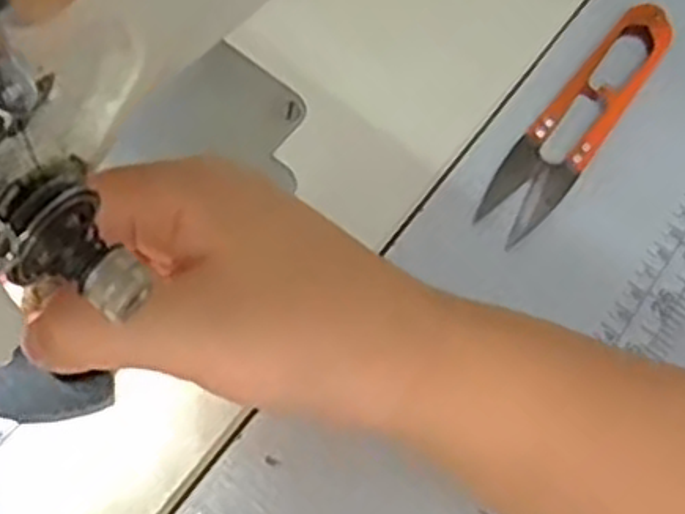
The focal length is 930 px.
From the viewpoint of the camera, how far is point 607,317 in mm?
328

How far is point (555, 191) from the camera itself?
0.341 m

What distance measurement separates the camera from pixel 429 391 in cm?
24.3

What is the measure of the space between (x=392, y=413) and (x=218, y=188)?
76mm

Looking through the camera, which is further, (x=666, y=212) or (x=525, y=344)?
(x=666, y=212)

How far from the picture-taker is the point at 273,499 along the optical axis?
29.3 cm

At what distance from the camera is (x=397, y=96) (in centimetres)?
35.4

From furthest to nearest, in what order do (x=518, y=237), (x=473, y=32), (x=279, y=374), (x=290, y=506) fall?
(x=473, y=32), (x=518, y=237), (x=290, y=506), (x=279, y=374)

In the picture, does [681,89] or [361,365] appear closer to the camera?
[361,365]

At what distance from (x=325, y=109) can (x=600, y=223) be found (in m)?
0.110

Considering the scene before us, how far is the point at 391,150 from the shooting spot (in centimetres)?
34.5

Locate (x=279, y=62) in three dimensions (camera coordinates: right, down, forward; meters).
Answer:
(-0.023, -0.071, 0.348)

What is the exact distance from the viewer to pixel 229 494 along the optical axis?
292 millimetres

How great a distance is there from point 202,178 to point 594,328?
154 millimetres

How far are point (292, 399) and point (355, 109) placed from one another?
0.142 metres

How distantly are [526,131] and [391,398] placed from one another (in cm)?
14.6

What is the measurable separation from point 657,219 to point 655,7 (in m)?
0.086

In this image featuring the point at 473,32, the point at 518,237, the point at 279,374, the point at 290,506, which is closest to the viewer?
the point at 279,374

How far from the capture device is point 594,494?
251 millimetres

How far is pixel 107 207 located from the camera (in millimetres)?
249

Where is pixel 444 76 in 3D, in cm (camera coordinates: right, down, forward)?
(4.0, -7.0, 36.4)

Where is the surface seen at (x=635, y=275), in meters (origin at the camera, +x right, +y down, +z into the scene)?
(0.106, 0.007, 0.334)

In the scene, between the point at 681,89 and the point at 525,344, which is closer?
the point at 525,344
